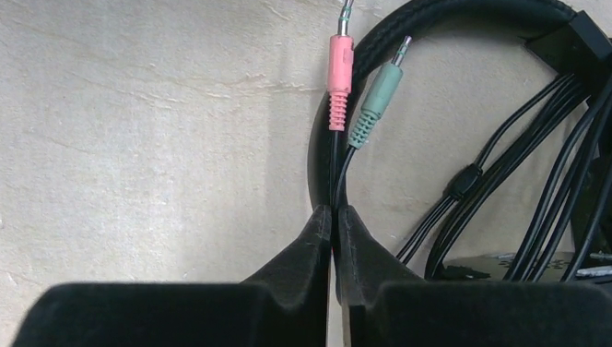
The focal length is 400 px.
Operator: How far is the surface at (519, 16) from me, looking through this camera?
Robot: Maybe 166 mm.
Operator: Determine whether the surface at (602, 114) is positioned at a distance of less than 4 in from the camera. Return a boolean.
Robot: false
